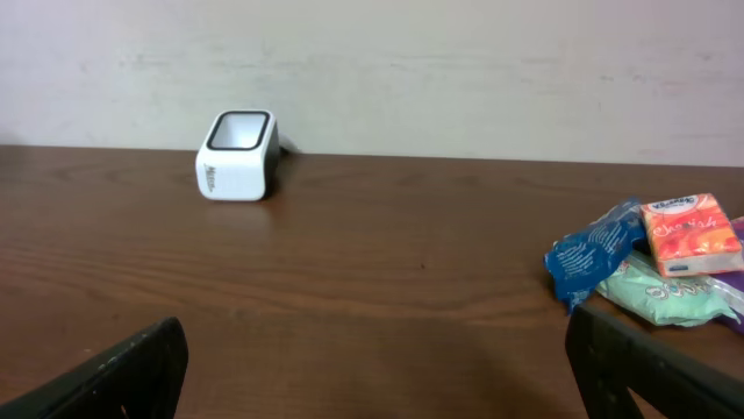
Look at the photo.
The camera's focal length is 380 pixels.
Compute the distance along the gripper's forward axis from the finger tips to the scanner. Approx. 370 mm.
Relative to my gripper, is the scanner on the left or the right? For the scanner, it's left.
